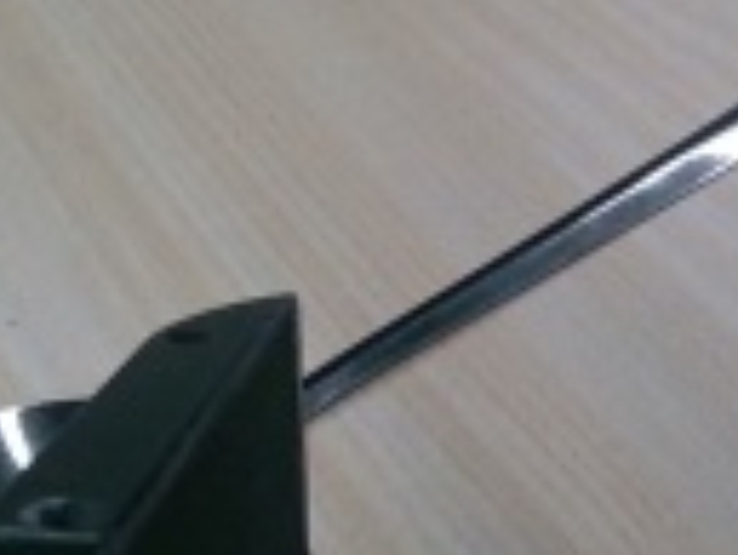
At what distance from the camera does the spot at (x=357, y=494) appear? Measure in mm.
~162 millimetres.
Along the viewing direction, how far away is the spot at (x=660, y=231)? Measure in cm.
~17.5 centimetres.
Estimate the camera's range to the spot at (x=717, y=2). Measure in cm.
~19.6 centimetres.
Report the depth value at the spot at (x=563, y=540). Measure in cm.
~15.3 centimetres.
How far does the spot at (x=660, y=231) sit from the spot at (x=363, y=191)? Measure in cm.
~4.5 centimetres.
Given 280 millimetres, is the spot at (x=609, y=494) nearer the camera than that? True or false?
True.
